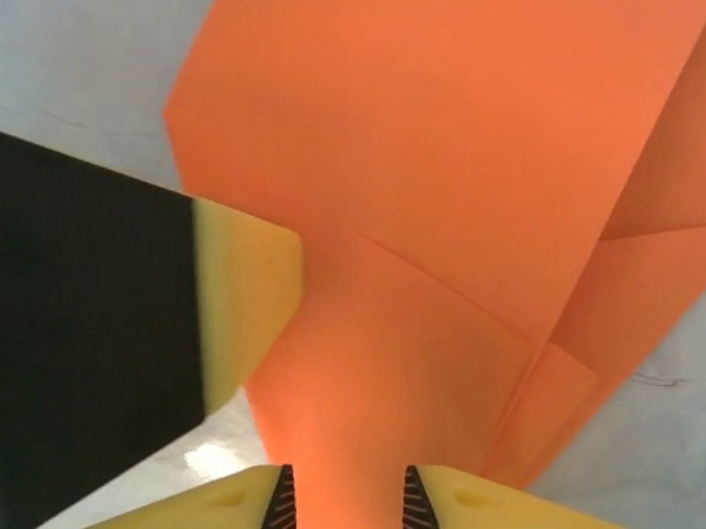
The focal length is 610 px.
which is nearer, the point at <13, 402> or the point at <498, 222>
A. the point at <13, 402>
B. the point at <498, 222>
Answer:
A.
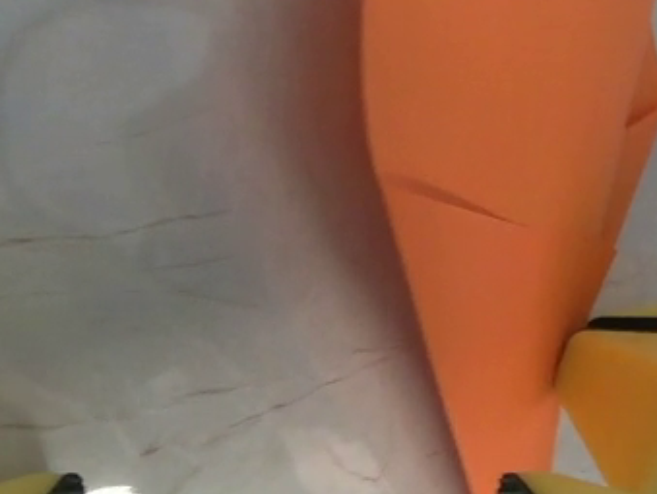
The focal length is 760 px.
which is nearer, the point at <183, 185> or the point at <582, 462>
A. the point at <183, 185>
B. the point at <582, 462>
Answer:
A.
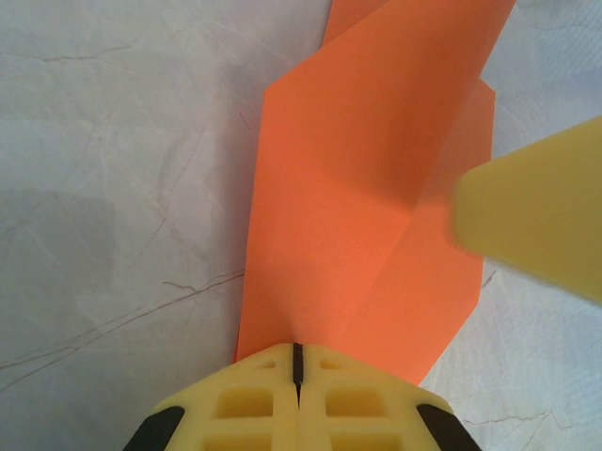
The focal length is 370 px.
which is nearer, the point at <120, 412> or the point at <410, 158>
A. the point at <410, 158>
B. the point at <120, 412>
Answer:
B.
